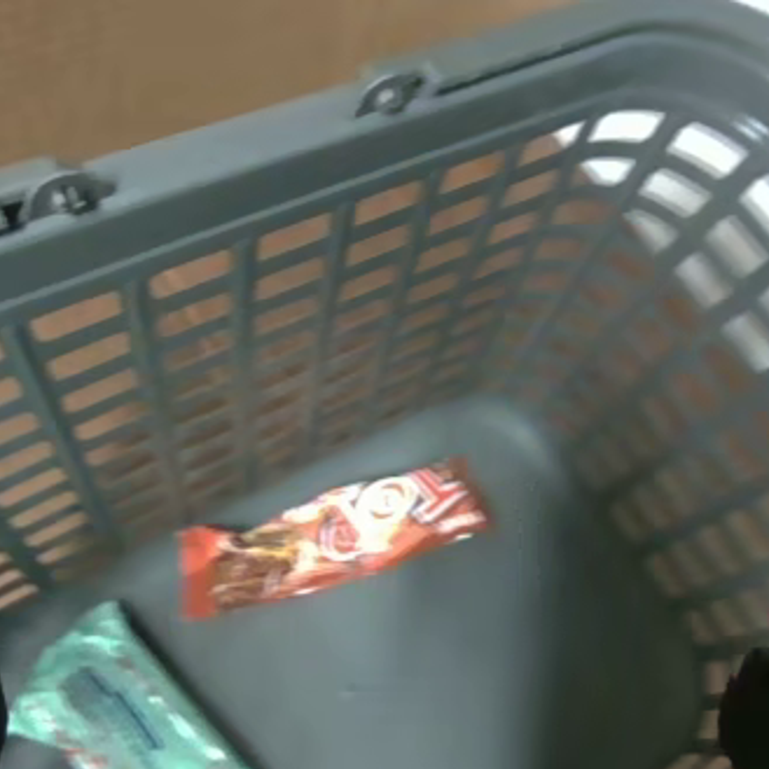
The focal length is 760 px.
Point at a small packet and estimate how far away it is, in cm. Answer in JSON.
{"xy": [379, 522], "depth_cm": 41.5}
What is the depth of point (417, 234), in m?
0.279
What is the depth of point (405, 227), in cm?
27.0
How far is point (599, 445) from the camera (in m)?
0.420
